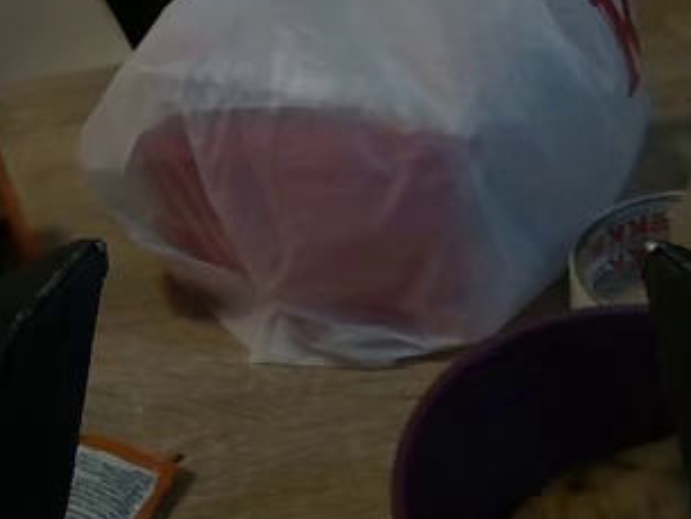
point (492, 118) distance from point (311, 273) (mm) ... 77
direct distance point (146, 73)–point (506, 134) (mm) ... 118
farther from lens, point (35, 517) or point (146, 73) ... point (146, 73)
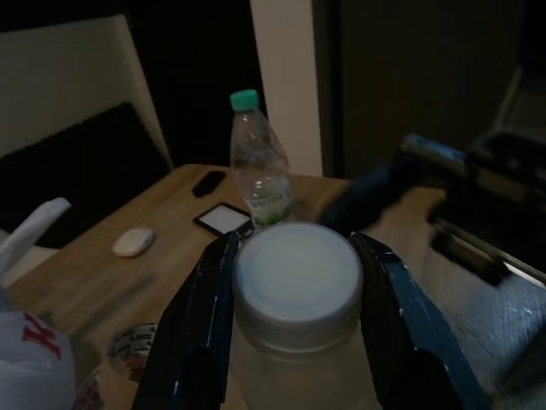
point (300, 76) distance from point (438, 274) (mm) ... 602
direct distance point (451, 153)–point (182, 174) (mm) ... 636
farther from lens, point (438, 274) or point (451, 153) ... point (438, 274)
